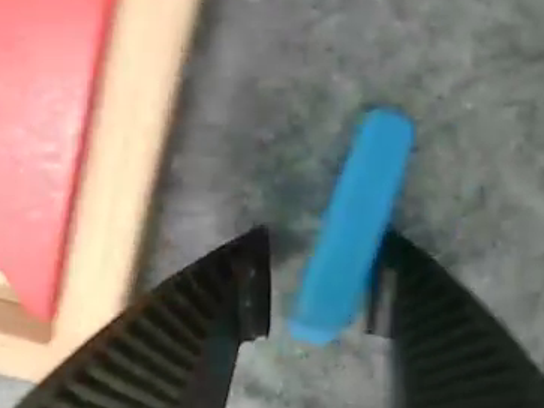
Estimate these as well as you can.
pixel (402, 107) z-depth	4.3 in
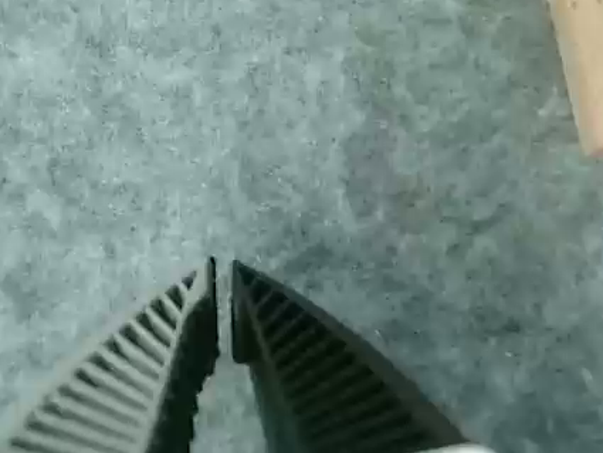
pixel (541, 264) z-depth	5.9 in
